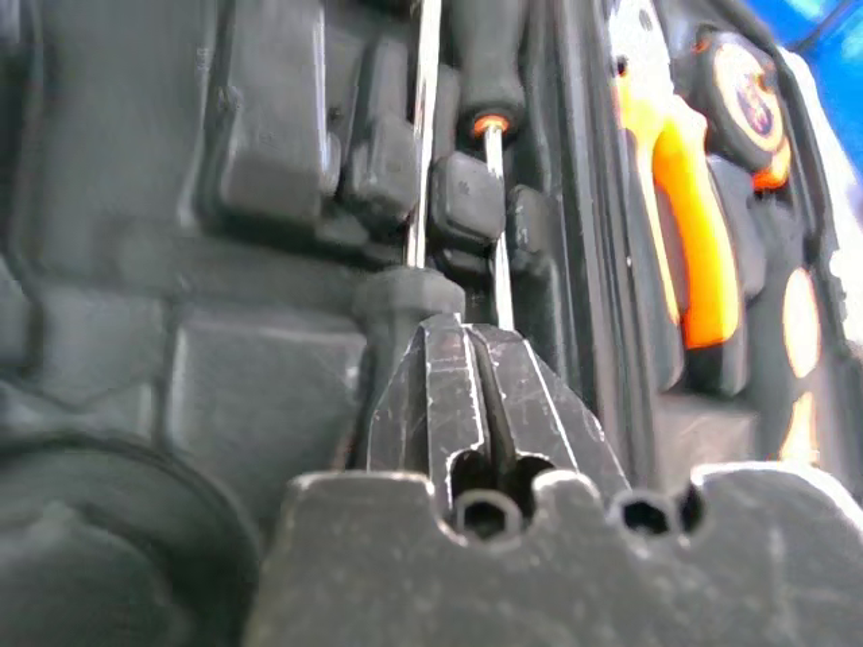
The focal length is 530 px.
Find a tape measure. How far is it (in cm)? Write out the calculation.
Location: (735, 95)
Edge pixels: (722, 33), (749, 172)
Size in pixels = √((749 - 722)² + (172 - 33)²) = 142 px
Physical size ≈ 5.5 cm
Distance = focal length · physical size / size in pixels = 530 · 5.5 / 142 = 20.5 cm
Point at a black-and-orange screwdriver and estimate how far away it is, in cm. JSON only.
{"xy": [487, 26], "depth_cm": 14.0}
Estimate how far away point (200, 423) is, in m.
0.101
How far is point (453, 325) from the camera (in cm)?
9.0
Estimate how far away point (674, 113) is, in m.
0.181
